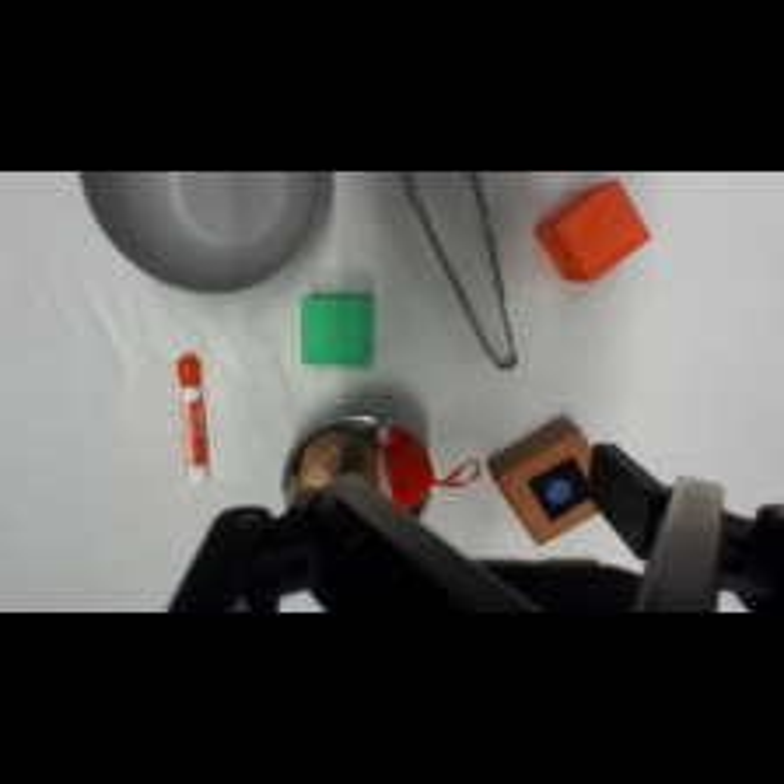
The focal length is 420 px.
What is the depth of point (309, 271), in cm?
38.3
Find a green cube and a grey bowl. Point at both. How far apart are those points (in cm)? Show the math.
Green cube: at (337, 330), depth ≈ 34.7 cm
Grey bowl: at (215, 232), depth ≈ 37.2 cm
Difference across the image ≈ 14.3 cm
Depth difference = 37.2 − 34.7 = 2.5 cm
Straight-line distance = √(difference across the image² + depth difference²) = √(14.3² + 2.5²) = 14.5 cm
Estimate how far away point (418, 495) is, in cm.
35.4
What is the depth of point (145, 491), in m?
0.437
